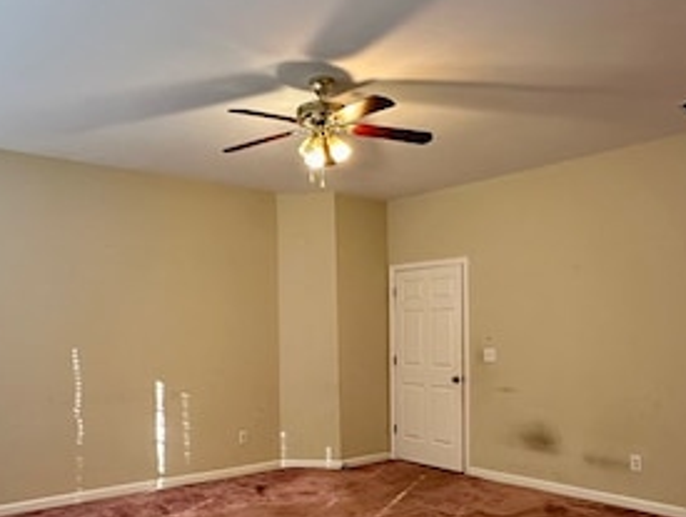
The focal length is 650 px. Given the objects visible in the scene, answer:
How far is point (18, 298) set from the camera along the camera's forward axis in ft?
15.0

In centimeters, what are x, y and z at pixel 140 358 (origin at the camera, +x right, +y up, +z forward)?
(-166, -83, 517)

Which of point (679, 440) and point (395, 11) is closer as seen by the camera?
point (395, 11)

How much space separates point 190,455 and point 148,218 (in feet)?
6.64

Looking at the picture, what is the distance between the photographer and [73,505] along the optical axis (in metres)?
4.56

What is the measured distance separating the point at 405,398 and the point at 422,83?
140 inches

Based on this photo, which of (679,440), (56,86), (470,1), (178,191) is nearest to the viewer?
(470,1)

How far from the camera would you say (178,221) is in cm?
554

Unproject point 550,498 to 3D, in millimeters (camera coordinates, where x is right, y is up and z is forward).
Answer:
(1594, -1884, 4988)

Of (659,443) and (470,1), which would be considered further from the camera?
(659,443)

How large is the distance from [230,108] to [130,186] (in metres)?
1.73

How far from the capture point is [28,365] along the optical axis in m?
4.55

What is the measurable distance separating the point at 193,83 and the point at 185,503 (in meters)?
3.03

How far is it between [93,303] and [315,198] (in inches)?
89.7

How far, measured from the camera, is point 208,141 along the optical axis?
453 cm

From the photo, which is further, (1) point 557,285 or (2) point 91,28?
(1) point 557,285

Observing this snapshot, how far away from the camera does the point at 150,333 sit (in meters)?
5.25

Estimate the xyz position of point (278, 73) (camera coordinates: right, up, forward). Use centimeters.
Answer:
(-34, 90, 344)

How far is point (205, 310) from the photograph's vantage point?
5648 mm

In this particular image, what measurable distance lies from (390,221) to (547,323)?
76.7 inches

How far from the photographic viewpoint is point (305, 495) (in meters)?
4.99

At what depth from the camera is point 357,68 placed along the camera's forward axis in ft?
11.2

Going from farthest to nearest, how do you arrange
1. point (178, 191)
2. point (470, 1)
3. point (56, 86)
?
1. point (178, 191)
2. point (56, 86)
3. point (470, 1)
